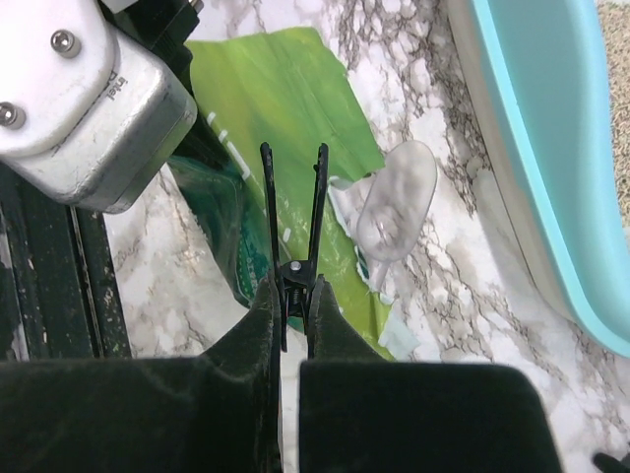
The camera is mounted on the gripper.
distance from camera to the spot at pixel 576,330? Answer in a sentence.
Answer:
In camera coordinates, the spot at pixel 576,330 has a depth of 40.5 cm.
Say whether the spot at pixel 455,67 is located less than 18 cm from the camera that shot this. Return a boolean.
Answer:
false
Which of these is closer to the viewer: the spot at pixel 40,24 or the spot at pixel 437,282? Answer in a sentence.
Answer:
Between the spot at pixel 40,24 and the spot at pixel 437,282, the one closer to the camera is the spot at pixel 40,24.
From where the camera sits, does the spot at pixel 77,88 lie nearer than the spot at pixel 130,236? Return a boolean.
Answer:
true
